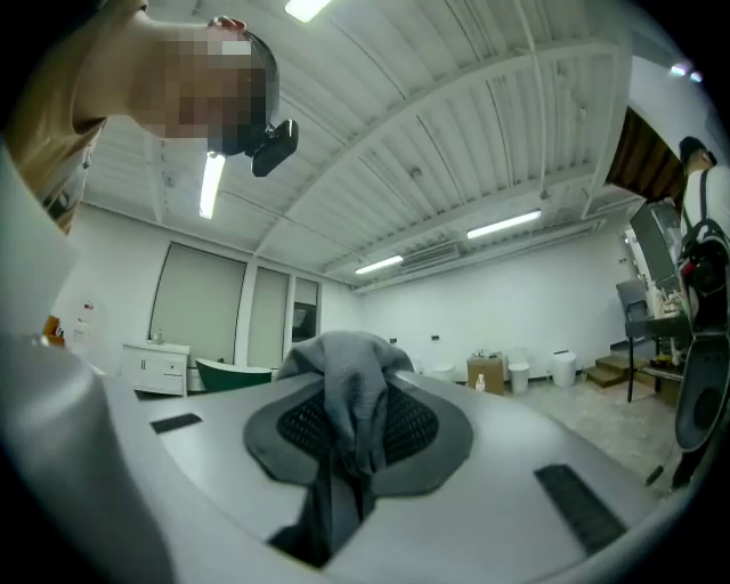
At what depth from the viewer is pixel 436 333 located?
3.661 m

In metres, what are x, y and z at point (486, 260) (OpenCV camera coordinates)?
(2.592, -0.558, 3.183)

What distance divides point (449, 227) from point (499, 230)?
43.55 inches

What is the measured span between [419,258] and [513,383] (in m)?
2.912

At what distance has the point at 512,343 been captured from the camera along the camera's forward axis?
2.554m

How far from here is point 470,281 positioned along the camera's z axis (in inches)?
132.13

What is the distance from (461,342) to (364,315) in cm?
282.2

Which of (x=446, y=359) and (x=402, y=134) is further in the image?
(x=446, y=359)

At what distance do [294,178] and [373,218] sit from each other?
50.94 inches

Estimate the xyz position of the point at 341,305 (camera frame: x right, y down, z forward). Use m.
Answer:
(-0.629, 0.509, 4.764)

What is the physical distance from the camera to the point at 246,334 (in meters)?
2.887

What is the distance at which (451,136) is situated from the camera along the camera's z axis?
1290 mm

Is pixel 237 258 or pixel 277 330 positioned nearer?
pixel 237 258

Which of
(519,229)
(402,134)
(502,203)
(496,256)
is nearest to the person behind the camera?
(402,134)

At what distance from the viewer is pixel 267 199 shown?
2061 millimetres

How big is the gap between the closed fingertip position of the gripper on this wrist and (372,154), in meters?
2.074

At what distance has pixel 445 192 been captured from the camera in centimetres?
202.9

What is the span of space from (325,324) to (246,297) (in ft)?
6.474

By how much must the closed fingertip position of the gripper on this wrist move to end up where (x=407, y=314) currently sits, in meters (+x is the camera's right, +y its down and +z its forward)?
(1.107, 0.636, 4.127)

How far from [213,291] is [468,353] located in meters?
5.187

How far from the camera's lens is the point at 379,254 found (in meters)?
3.452

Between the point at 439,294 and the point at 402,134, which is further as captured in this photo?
the point at 439,294

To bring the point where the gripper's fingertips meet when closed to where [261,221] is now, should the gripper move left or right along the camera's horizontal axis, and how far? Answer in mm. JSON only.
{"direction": "left", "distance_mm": 1686}

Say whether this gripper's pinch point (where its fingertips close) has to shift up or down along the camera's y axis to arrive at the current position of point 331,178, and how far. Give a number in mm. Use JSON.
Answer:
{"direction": "up", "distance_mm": 1212}

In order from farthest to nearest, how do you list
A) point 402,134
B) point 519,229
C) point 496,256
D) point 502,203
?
point 496,256 > point 519,229 > point 502,203 > point 402,134

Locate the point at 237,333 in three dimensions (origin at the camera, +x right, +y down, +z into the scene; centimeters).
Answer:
(-238.2, 88.3, 276.9)

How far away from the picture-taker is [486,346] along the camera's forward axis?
9.470 feet
